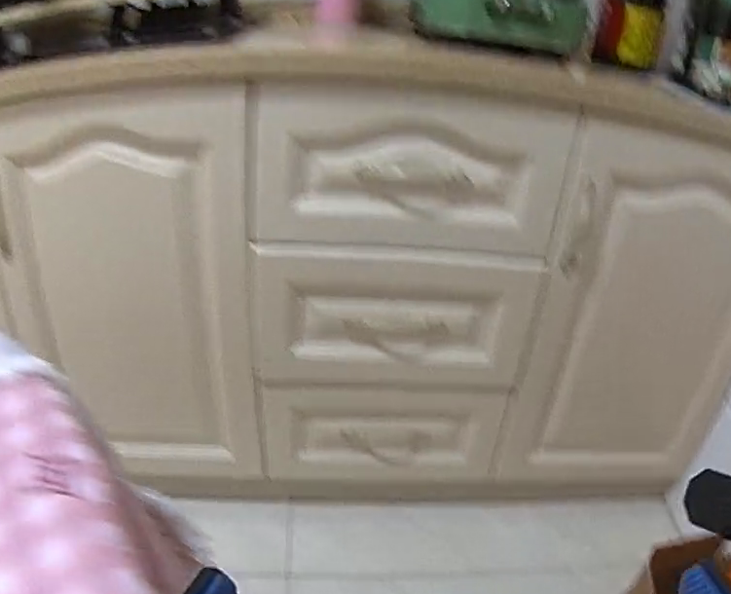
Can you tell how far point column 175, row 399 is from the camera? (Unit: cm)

It's about 92.5 centimeters away.

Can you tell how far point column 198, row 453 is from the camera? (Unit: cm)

It's about 99.0 centimeters away.

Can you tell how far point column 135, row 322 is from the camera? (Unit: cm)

It's about 84.7 centimeters away.

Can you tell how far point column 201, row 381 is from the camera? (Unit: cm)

It's about 90.6 centimeters away.

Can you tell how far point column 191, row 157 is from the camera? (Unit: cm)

It's about 72.6 centimeters away.

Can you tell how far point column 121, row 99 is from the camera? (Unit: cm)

It's about 68.2 centimeters away.

